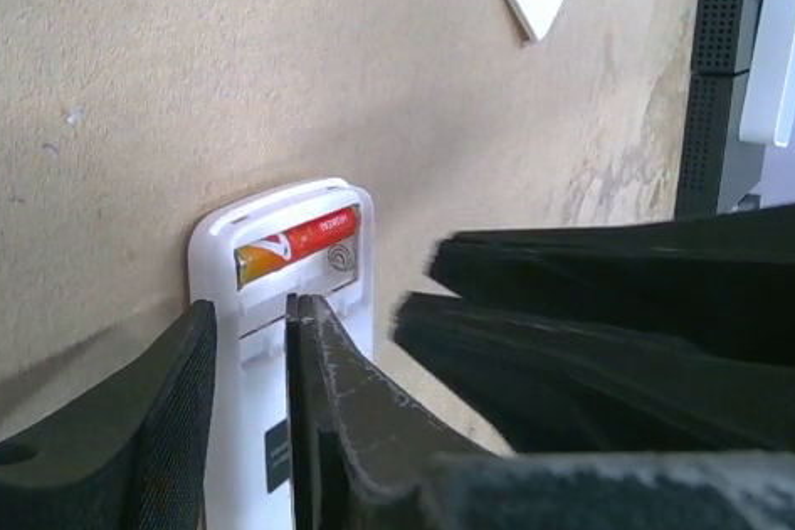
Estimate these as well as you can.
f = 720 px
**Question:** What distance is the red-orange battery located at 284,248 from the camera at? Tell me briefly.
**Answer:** Estimated at 6.6 in.

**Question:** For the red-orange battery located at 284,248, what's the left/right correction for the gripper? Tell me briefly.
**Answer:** Probably 0.2 in right.

